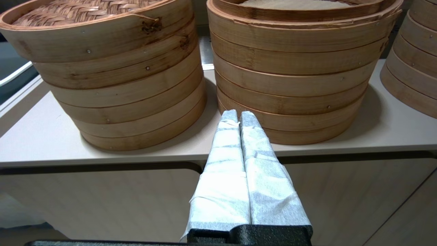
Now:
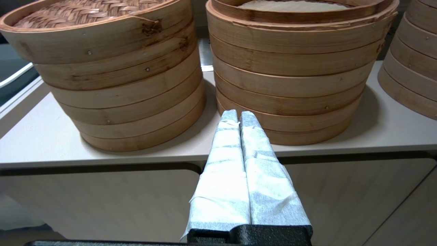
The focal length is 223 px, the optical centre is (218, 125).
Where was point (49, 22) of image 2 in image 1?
[48, 20]
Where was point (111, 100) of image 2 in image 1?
[111, 99]
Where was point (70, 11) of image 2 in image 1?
[69, 9]
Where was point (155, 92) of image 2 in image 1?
[156, 91]
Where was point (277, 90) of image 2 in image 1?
[278, 89]
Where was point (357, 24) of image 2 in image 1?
[360, 22]
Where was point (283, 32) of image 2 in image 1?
[285, 30]
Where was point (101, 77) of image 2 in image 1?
[101, 76]
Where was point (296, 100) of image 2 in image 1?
[298, 99]
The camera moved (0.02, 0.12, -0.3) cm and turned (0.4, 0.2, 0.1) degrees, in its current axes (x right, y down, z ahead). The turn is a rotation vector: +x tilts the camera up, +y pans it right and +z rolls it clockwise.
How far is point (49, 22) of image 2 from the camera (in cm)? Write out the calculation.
Match in image 1: (48, 20)
Lens distortion: small
Corrected for the turn = (48, 20) rotated by (-0.4, -0.2, -0.1) degrees = (47, 22)
Shift in x = 47 − 49 = -2 px, too small to triangulate
Depth by eye ≈ 27.5 cm
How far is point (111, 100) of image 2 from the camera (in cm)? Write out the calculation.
Match in image 1: (111, 99)
Lens distortion: small
Corrected for the turn = (111, 99) rotated by (-0.4, -0.2, -0.1) degrees = (110, 101)
Shift in x = 110 − 111 = -1 px, too small to triangulate
Depth by eye ≈ 30.0 cm
